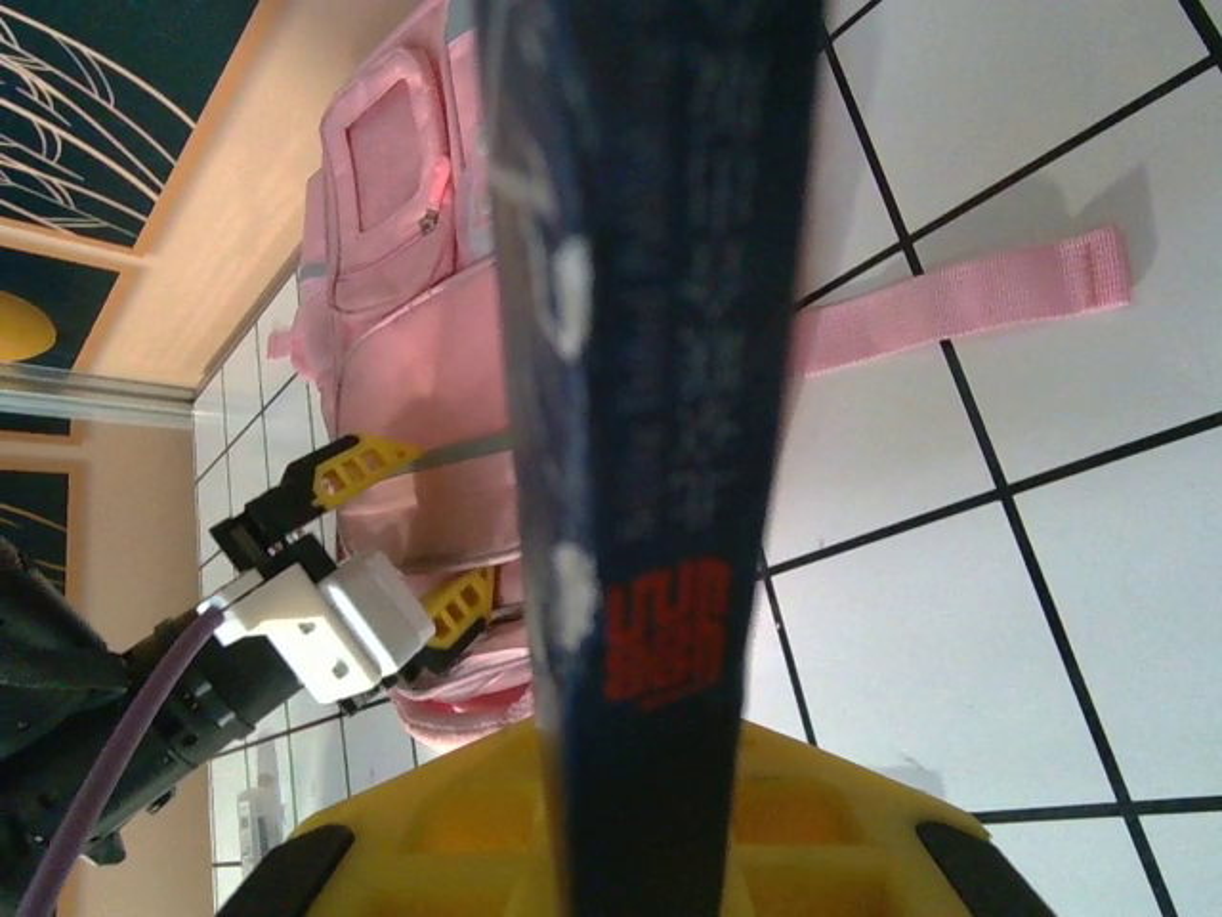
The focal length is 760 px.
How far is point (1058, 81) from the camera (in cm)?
25.0
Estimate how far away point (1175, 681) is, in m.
0.217
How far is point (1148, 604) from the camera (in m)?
0.223
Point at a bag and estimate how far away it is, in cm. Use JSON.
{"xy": [390, 249], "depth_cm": 46.0}
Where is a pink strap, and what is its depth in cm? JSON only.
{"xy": [953, 306], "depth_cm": 26.9}
